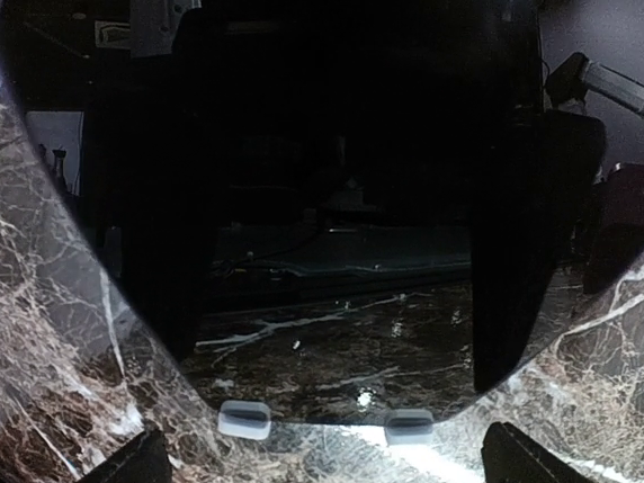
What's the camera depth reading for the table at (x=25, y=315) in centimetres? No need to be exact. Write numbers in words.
twelve centimetres
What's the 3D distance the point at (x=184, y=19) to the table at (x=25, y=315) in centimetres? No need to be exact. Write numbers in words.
thirteen centimetres
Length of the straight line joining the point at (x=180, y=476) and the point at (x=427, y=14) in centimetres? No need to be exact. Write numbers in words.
nineteen centimetres
